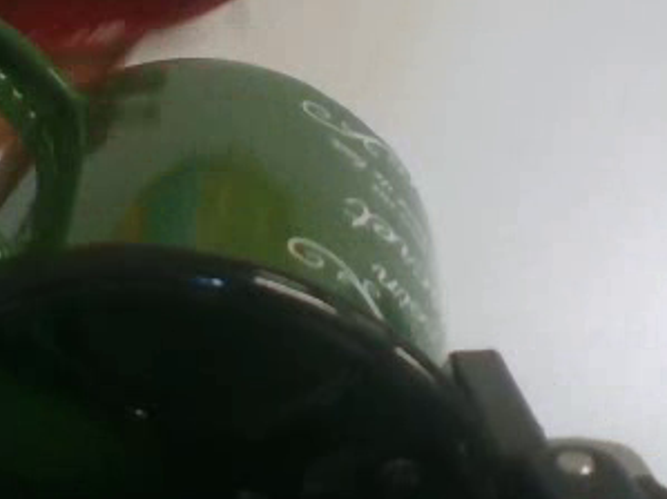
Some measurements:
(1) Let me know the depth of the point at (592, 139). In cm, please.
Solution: About 46.2 cm.
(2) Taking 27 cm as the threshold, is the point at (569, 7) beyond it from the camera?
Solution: yes
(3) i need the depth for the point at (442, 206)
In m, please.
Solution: I'd estimate 0.455 m.
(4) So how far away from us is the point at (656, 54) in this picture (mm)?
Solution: Maybe 467 mm.
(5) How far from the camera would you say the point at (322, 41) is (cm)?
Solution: The camera is 45.7 cm from the point at (322, 41).
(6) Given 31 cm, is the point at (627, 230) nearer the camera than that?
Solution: no
